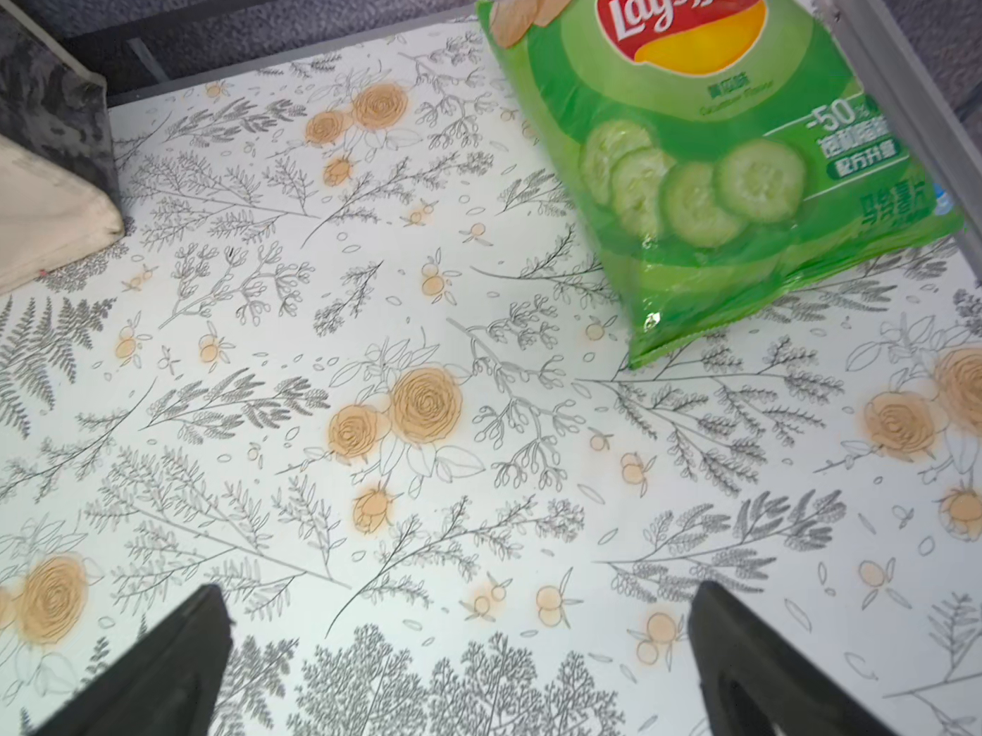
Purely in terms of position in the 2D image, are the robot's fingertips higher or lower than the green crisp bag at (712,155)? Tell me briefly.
The robot's fingertips are lower in the 2D image.
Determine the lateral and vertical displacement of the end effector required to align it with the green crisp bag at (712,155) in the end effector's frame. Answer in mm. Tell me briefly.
Go 113 millimetres to the right and 62 millimetres up.
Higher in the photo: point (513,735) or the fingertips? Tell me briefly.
The fingertips are higher in the photo.
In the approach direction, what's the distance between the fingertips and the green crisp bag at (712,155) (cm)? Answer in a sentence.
Depth-wise, along the approach, the green crisp bag at (712,155) lies in front of the fingers by 16.0 centimetres.
